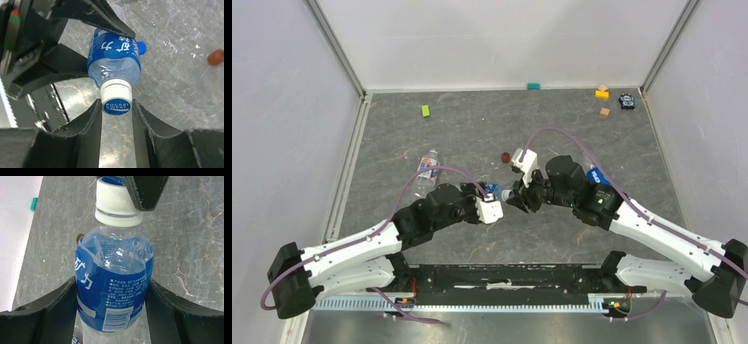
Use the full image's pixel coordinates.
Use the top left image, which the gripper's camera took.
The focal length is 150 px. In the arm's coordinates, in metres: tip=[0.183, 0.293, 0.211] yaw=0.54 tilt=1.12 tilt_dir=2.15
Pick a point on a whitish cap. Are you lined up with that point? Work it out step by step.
Whitish cap: at (116, 91)
Spot straight below the gripper: (117, 101)
Error right in the image ≈ 0.001 m
Error up in the image ≈ 0.007 m
Image right, in the arm's axes = (cos(yaw), sin(yaw)) = (cos(0.54), sin(0.54)) = (0.858, 0.514)
Image up, in the arm's axes = (-sin(yaw), cos(yaw)) = (-0.514, 0.858)
Move = error right · image right + error up · image up = 0.001 · (0.858, 0.514) + 0.007 · (-0.514, 0.858) = (-0.003, 0.007) m
Goal = tip + move = (0.183, 0.293) + (-0.003, 0.007) = (0.180, 0.300) m
Distance to move = √((-0.003)² + 0.007²) = 0.008 m
Lined up (within 0.02 m)? 0.008 < 0.02, so yes
